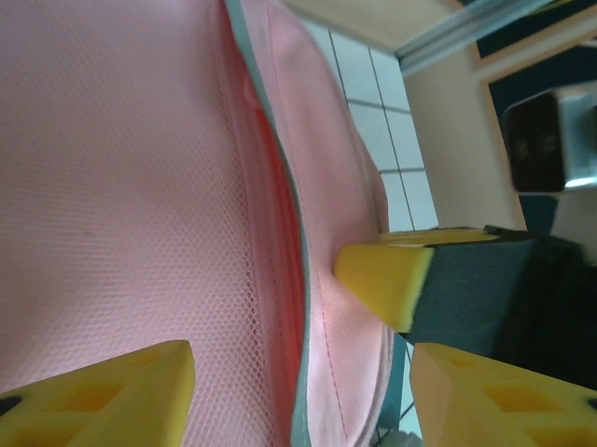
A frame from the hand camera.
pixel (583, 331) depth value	4.9 inches
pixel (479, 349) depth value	5.4 inches
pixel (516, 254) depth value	5.2 inches
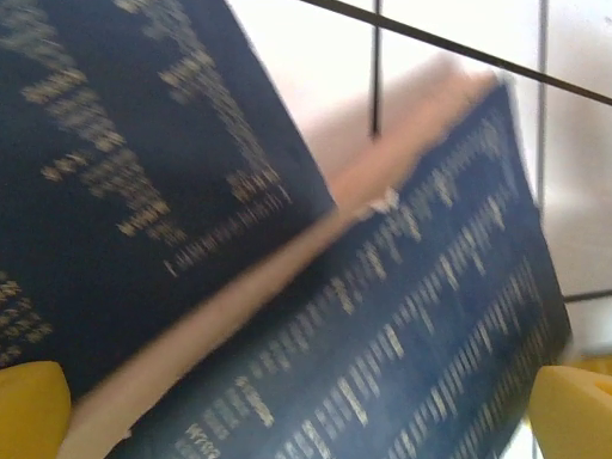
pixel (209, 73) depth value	4.2 inches
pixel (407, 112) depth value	6.4 inches
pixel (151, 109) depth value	3.9 inches
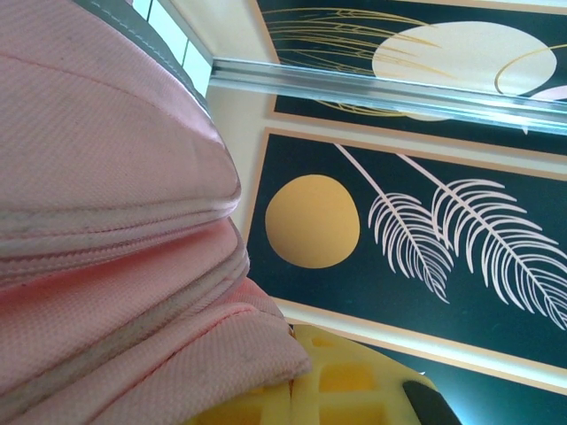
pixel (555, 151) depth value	23.2 inches
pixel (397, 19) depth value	17.2 inches
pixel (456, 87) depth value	22.9 inches
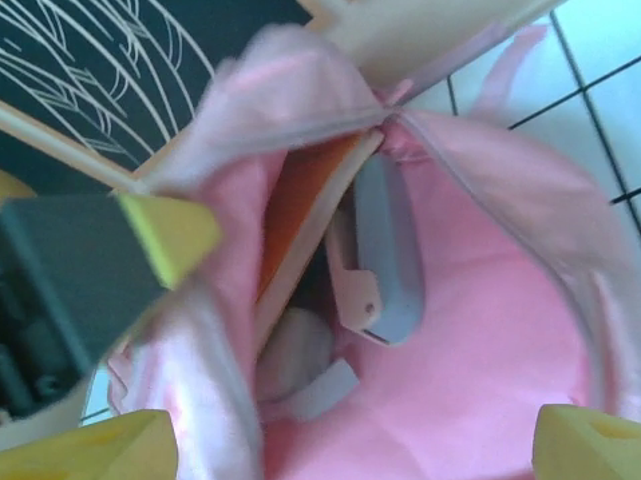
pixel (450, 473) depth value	10.9 inches
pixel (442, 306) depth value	12.7 inches
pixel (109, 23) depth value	19.1 inches
